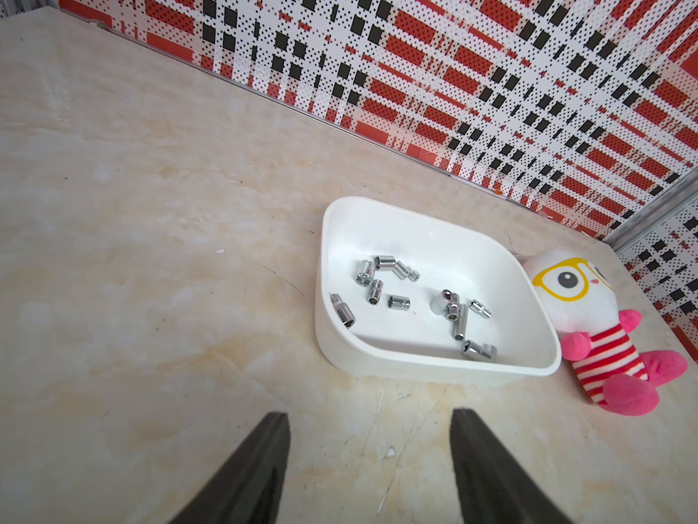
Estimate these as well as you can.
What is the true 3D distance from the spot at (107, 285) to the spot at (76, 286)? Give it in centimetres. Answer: ~1.8 cm
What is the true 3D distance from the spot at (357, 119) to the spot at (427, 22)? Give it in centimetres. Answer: ~18.7 cm
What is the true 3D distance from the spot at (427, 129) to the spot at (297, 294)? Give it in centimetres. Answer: ~46.6 cm
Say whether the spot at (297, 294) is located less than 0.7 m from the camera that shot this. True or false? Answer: true
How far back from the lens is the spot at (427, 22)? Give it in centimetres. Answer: ~46.4 cm
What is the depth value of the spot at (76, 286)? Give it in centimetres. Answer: ~22.9 cm
